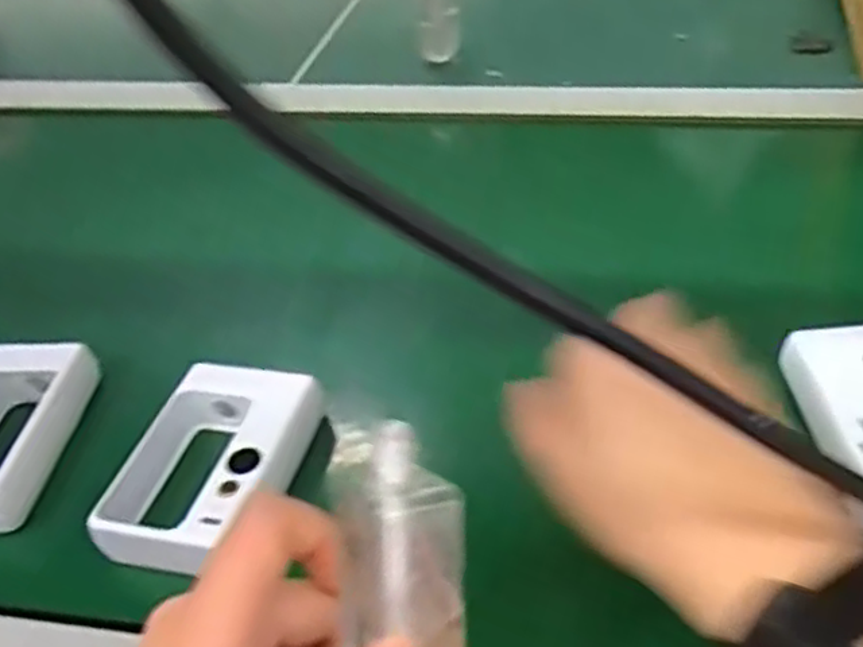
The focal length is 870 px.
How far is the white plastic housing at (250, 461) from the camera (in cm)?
38.1
